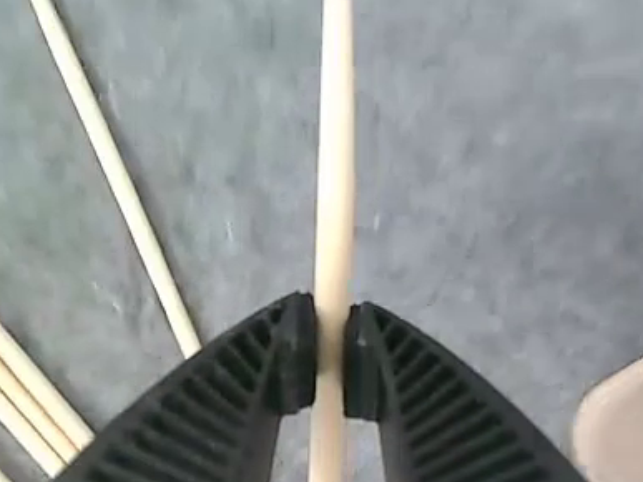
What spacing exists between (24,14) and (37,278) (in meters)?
0.08

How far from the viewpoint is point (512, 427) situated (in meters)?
0.10

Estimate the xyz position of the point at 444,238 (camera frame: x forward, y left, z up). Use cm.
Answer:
(22.6, -3.7, 0.1)

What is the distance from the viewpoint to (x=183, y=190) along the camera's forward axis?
227 mm

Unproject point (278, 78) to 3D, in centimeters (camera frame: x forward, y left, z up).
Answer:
(22.2, 1.3, 4.8)

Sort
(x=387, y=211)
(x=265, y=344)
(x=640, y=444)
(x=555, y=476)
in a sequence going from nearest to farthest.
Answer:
(x=555, y=476) → (x=265, y=344) → (x=640, y=444) → (x=387, y=211)

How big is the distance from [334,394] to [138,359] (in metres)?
0.12

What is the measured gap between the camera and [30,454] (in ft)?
0.77

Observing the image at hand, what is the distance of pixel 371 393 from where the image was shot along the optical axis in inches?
4.71

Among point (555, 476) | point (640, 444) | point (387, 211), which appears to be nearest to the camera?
point (555, 476)

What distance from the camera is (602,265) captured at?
0.741 feet

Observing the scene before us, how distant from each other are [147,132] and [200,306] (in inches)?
2.13

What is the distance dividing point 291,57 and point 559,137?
3.31 inches

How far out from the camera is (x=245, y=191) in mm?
226

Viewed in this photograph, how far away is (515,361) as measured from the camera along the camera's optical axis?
0.754 ft

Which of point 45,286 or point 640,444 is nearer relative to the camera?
point 640,444

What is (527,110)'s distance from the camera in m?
0.22

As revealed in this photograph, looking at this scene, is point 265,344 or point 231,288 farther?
point 231,288

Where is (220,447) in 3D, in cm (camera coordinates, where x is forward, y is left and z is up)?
(9.7, 1.2, -2.6)

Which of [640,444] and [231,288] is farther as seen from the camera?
[231,288]

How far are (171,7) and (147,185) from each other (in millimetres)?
52

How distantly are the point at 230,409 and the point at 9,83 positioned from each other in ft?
0.52

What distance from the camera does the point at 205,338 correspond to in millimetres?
232
